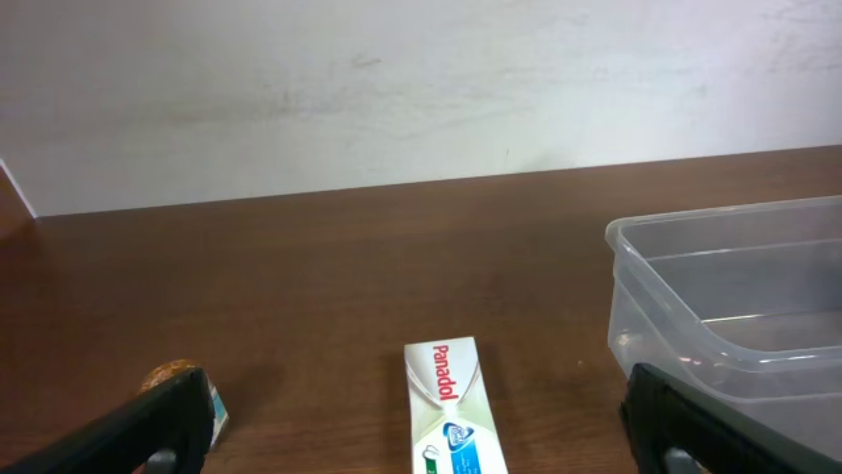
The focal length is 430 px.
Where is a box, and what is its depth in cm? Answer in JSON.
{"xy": [454, 432], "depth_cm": 23.9}
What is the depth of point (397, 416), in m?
0.283
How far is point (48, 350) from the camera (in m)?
0.362
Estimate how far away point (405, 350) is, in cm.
29.7
